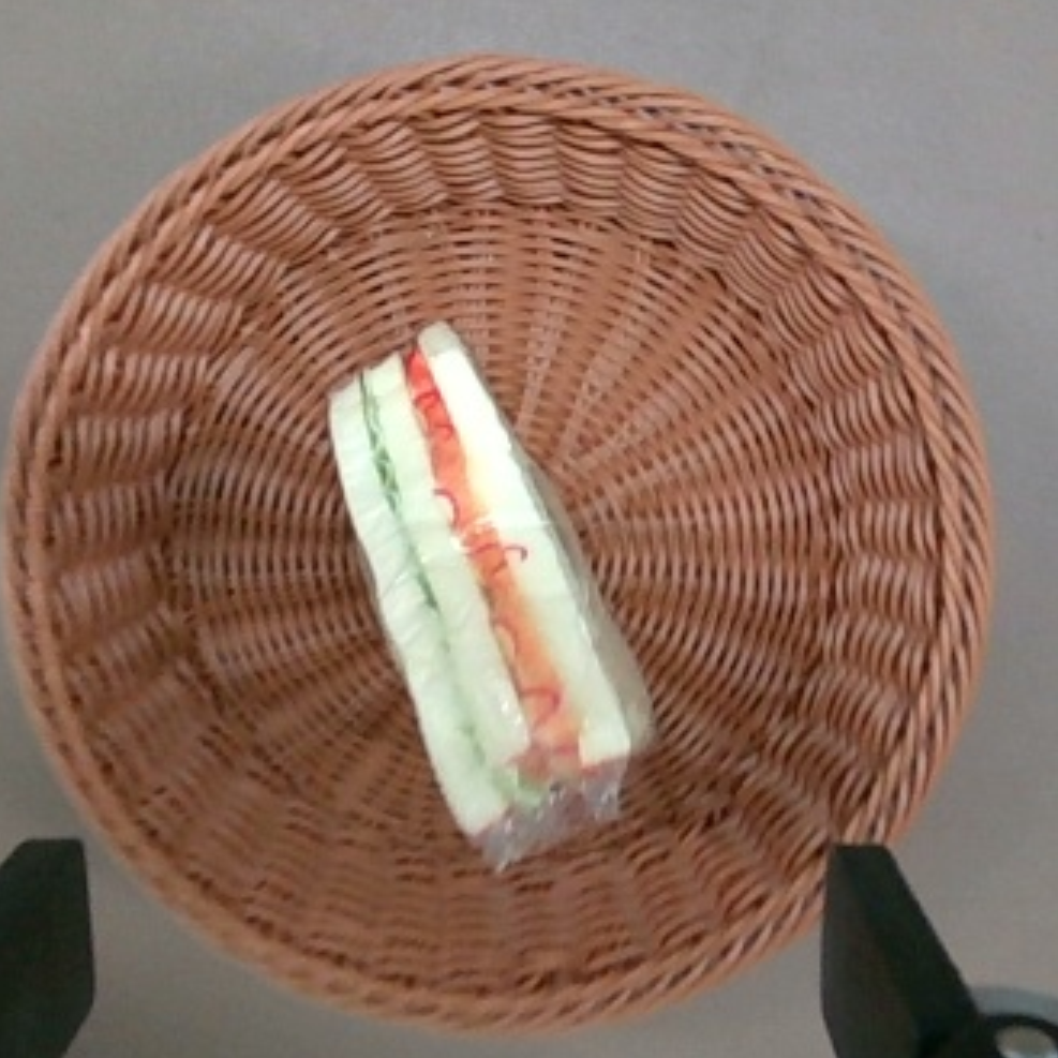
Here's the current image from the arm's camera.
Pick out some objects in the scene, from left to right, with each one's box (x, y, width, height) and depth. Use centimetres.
- brown wicker basket: [3, 58, 987, 971]; 40.2 cm
- wrapped sandwich: [328, 325, 322, 543]; 30.6 cm

